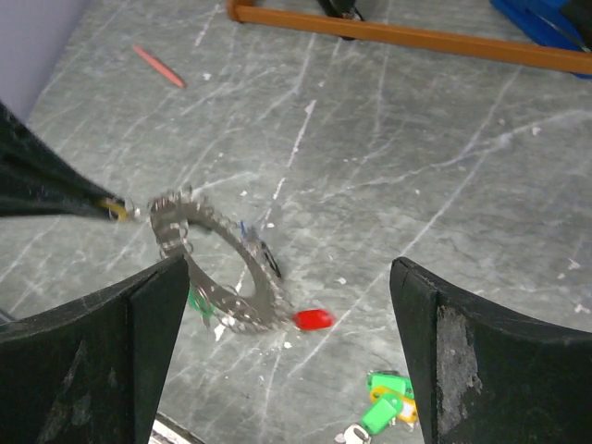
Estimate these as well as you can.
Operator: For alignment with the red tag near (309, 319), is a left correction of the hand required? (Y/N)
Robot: N.
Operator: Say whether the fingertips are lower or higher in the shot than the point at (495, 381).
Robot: The fingertips are higher in the shot.
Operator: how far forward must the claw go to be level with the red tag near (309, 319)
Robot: Still 89 mm.
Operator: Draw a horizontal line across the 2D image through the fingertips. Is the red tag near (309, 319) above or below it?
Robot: In the 2D image, the red tag near (309, 319) is below the fingertips.
